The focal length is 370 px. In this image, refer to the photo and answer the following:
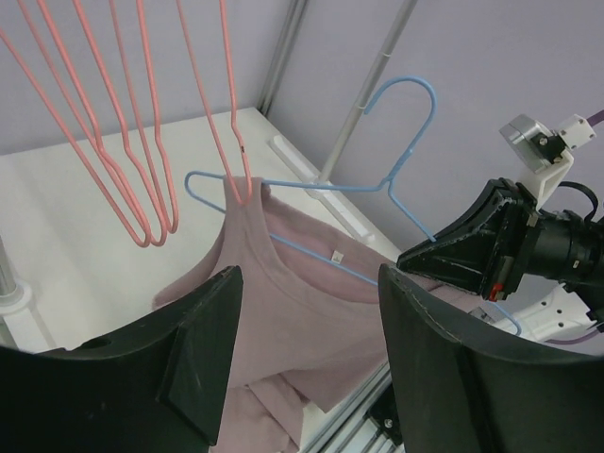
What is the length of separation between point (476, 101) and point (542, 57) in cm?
12.3

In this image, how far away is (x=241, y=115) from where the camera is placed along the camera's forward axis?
0.997 m

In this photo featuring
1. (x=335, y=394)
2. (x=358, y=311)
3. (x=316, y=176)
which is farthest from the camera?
(x=316, y=176)

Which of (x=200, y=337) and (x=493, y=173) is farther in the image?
(x=493, y=173)

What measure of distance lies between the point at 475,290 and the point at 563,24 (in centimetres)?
51.1

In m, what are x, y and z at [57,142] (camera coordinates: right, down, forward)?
(-0.489, -0.165, 0.714)

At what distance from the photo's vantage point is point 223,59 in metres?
0.858

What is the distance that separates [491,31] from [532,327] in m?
0.506

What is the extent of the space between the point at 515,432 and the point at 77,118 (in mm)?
816

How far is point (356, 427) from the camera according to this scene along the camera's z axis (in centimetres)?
58.0

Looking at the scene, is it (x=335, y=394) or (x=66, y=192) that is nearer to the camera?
(x=335, y=394)

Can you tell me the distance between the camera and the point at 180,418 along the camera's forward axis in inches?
3.23

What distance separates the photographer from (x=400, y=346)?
0.373 ft

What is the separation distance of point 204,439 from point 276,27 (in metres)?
0.972

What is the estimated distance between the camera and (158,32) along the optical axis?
0.703 metres

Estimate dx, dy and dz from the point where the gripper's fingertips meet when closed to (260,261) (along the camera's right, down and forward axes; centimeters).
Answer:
(-5.1, 1.8, 24.7)

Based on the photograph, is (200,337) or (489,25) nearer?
(200,337)

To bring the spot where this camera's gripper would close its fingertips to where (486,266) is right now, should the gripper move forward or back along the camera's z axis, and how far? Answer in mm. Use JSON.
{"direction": "forward", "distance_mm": 187}

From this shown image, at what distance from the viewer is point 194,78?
84.1 centimetres

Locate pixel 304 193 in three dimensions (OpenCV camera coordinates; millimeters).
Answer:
(-6, -79, 887)

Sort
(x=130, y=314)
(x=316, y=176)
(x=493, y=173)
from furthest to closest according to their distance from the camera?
(x=316, y=176)
(x=493, y=173)
(x=130, y=314)

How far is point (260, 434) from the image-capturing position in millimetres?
510

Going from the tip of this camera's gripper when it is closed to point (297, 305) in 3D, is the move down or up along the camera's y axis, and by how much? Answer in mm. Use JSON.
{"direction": "down", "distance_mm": 67}

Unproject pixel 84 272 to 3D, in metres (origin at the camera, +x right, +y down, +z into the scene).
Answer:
(-0.351, 0.071, 0.577)

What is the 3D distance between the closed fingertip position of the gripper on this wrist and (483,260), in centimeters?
24.7

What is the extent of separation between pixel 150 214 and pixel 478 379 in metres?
0.711

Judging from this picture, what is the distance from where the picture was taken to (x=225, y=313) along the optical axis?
0.121m
